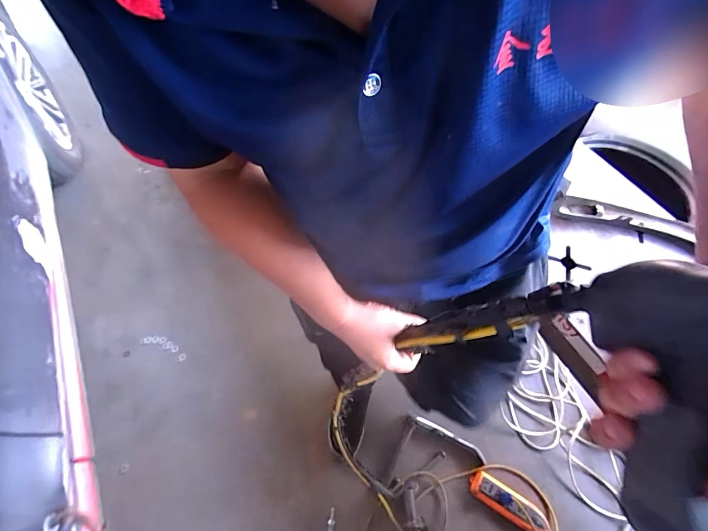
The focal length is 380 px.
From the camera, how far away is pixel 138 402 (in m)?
1.208

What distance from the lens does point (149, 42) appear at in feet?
0.700

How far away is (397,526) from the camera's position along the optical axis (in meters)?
1.030

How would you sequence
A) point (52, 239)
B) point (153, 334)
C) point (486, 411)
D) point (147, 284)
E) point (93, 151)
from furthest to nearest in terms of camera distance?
point (93, 151) → point (147, 284) → point (153, 334) → point (52, 239) → point (486, 411)

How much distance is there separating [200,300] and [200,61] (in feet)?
4.490

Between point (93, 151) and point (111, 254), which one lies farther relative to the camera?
point (93, 151)

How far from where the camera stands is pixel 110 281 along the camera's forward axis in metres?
1.429

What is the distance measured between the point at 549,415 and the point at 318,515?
2.622 ft

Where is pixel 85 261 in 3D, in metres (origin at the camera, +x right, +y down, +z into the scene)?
(-1.034, -0.014, 1.446)

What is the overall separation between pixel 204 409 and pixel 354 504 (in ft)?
1.787

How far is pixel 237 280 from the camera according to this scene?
59.03 inches

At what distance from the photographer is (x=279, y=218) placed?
0.433 metres

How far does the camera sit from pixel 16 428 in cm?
56.7

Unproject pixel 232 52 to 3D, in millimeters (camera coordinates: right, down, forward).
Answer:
(-64, -113, 199)

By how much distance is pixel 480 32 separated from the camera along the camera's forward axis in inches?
6.79

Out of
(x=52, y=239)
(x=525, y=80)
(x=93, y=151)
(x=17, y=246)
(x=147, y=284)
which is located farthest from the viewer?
(x=93, y=151)

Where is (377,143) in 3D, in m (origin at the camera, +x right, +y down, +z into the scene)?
(0.014, -0.076, 0.234)

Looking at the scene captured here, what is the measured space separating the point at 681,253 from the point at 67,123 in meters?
2.314

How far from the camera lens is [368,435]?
3.708 ft

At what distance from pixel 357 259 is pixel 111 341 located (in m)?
1.212

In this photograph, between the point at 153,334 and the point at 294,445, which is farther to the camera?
the point at 153,334

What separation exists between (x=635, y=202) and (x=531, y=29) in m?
1.219
